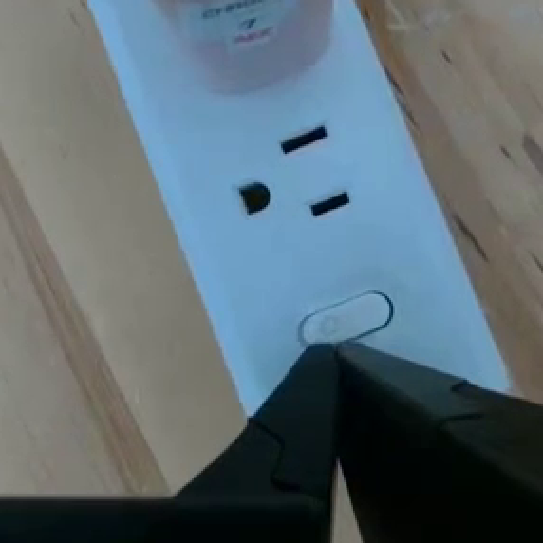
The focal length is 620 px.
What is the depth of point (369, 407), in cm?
8.2
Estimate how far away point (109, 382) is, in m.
0.146
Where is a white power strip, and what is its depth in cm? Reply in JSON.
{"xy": [424, 327], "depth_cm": 10.5}
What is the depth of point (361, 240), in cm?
10.6
